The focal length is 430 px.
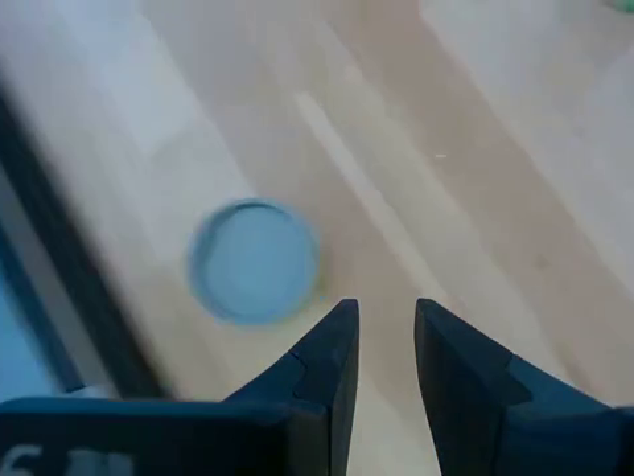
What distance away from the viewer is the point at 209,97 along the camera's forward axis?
10.44 inches

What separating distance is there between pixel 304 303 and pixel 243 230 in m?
0.054

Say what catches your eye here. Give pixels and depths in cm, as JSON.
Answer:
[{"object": "can", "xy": [254, 262], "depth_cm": 21.9}]

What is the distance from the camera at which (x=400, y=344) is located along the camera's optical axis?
229 mm

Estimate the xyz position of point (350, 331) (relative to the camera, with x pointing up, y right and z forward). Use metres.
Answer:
(-0.018, 0.007, 0.083)

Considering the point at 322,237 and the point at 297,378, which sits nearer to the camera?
the point at 297,378

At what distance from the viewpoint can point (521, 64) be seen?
9.46 inches

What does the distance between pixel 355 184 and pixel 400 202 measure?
0.028 meters

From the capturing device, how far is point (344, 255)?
24.0 cm

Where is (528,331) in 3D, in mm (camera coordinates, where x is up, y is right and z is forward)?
(-50, 114, 221)

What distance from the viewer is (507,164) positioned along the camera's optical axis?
0.234 meters

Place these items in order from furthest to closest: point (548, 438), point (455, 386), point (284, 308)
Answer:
point (284, 308) > point (455, 386) > point (548, 438)

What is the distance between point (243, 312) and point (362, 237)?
3.02 inches

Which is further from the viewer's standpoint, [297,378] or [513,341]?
[513,341]

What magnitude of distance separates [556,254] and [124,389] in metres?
0.245

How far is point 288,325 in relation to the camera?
239 mm

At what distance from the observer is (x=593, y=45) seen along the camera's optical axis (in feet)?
0.773

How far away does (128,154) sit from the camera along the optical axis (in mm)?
268
